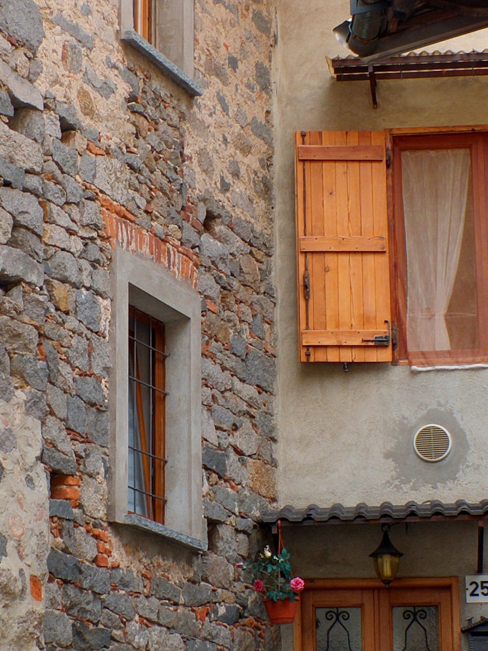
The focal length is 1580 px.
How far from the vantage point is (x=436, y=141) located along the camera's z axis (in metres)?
9.86

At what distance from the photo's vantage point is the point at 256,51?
9.86 m

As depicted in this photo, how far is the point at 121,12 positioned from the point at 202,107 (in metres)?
1.05

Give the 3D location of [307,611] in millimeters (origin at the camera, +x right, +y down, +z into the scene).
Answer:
(371, 1670, 9237)

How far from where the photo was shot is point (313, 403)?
374 inches

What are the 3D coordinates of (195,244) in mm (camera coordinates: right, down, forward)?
(-269, -449, 8741)

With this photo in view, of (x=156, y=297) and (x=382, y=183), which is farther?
(x=382, y=183)

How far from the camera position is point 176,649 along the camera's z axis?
309 inches

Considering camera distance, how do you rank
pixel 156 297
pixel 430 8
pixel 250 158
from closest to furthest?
pixel 430 8 → pixel 156 297 → pixel 250 158

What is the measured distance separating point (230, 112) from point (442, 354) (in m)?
1.91

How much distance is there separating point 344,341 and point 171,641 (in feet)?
7.90

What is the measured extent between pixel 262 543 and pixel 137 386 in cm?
139

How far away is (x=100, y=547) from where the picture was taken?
7.22 metres

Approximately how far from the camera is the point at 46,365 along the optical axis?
276 inches

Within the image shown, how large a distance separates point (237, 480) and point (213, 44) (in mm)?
2552

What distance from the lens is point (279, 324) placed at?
9.66 metres

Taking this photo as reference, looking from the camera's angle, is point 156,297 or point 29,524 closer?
point 29,524

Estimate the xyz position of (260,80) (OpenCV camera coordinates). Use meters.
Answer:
(0.10, -1.52, 9.88)

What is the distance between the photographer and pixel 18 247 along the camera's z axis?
690 centimetres

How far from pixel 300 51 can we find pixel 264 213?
3.66ft

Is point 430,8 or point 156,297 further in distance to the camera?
point 156,297

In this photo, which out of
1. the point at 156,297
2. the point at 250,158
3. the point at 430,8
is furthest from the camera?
the point at 250,158

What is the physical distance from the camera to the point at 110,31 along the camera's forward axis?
8.05 meters
